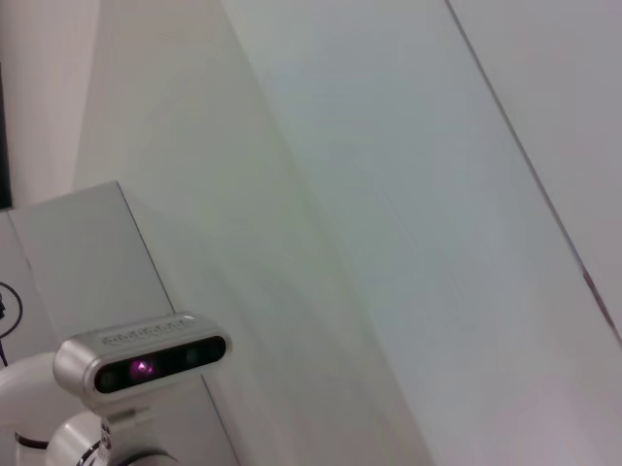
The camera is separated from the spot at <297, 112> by 32.4 inches.
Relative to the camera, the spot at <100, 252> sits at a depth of 64.4 inches.
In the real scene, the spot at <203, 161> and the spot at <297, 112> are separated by 14.8 inches, point to point.
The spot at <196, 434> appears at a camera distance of 64.9 inches.
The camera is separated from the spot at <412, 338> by 30.6 inches.
